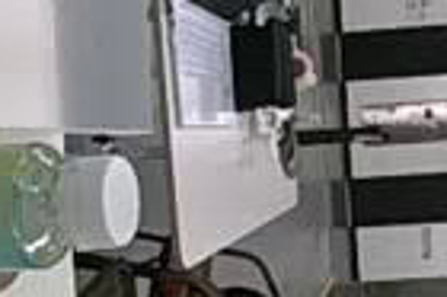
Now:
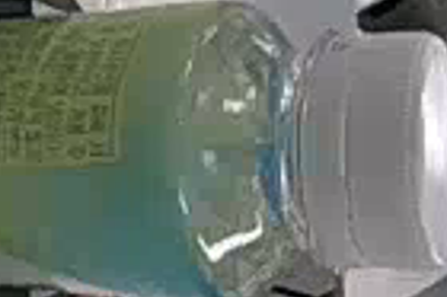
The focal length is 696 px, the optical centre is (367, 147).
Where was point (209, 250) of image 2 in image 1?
[20, 248]
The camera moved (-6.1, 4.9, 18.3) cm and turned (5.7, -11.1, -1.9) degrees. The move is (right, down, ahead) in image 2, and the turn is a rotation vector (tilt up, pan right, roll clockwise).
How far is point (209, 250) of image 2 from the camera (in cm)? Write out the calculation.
In image 1: (20, 248)
Lens distortion: small
Without the rotation = (20, 248) rotated by (-5.7, 11.1, 1.9) degrees = (167, 301)
Shift in y = 301 − 250 = 51 px
Pixels from centre = 301 − 147 = 154 px
Depth = (focal length × move down − pixels from centre × move ahead) / shift = (696 × 4.9 − 154 × 18.3) / 51 = (3410.4 − 2818.2) / 51 = 592.2 / 51 = 11.6 cm
